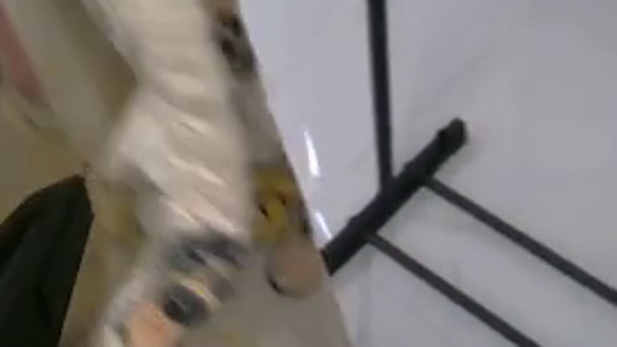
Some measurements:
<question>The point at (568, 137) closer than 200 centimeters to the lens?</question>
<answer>yes</answer>
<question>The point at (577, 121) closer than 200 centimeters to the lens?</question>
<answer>yes</answer>
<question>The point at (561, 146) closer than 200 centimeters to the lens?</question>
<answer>yes</answer>
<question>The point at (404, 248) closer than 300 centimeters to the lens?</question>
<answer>yes</answer>
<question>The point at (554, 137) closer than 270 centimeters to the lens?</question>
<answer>yes</answer>
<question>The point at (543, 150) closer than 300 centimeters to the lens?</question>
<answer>yes</answer>
